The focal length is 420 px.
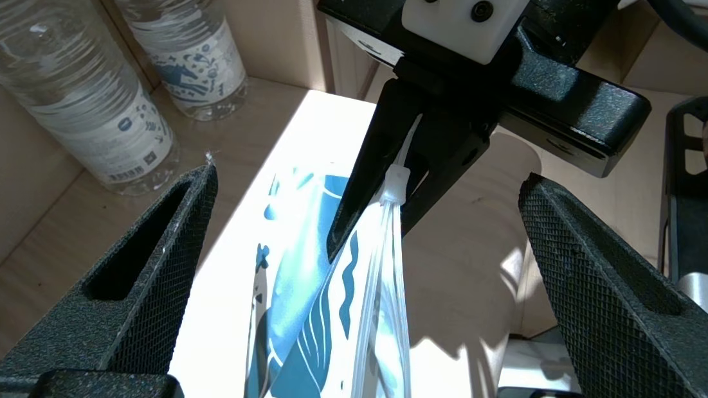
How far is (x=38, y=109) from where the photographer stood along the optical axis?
247 mm

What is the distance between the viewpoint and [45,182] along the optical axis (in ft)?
1.055

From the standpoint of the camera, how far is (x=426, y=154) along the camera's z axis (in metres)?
0.176

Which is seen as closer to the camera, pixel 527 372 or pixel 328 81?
pixel 328 81

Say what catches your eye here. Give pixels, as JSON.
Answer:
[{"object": "printed bag", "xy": [308, 292]}]

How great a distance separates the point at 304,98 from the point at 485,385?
0.269m

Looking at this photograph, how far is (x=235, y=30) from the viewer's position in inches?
14.00

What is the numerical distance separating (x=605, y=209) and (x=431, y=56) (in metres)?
1.013

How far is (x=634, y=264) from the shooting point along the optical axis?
0.089 metres

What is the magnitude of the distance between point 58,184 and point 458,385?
13.35 inches

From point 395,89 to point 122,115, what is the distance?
19.8cm

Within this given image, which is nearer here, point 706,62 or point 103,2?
point 103,2

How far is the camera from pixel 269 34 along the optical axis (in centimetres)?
34.7

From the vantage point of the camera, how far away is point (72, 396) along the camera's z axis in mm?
58

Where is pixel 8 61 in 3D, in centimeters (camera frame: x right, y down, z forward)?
(-19.2, -7.7, 22.1)

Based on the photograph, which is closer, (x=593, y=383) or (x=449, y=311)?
(x=593, y=383)

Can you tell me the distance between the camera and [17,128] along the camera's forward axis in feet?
0.955

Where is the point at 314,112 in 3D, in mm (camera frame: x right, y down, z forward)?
(-36, -77, 369)
